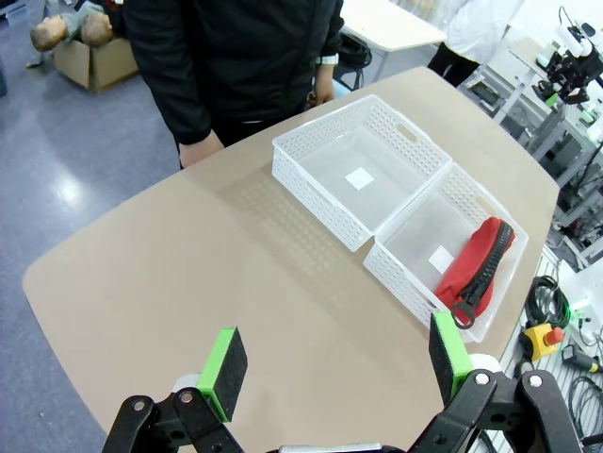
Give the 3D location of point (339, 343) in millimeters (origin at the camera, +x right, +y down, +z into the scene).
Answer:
(50, 152, 448)

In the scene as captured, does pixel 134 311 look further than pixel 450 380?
Yes

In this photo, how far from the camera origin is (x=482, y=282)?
444 mm

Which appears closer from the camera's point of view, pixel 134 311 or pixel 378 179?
pixel 134 311

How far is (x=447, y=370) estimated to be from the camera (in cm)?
10.0

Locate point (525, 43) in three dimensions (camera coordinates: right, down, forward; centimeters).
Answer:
(160.3, -135.8, 182.6)

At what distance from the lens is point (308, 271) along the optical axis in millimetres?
495

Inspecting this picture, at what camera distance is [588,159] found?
1.674 m

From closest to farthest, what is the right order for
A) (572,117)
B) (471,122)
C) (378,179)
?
(378,179) < (471,122) < (572,117)

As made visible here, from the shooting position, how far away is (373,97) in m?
0.656

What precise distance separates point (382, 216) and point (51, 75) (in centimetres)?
261.2

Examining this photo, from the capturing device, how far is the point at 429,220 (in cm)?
61.1

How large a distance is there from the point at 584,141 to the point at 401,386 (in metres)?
2.165

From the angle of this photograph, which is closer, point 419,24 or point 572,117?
point 419,24

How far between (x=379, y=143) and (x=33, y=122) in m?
2.144

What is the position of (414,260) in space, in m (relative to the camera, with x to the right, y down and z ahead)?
(0.185, 0.048, 0.551)

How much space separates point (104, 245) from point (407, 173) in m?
0.565

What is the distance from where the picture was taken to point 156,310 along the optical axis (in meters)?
0.407

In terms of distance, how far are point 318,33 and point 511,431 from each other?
688 millimetres

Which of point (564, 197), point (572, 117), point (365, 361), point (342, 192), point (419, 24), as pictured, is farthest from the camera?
point (564, 197)

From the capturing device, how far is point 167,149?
1698 millimetres

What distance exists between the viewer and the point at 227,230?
0.496m

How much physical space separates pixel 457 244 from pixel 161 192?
525 mm
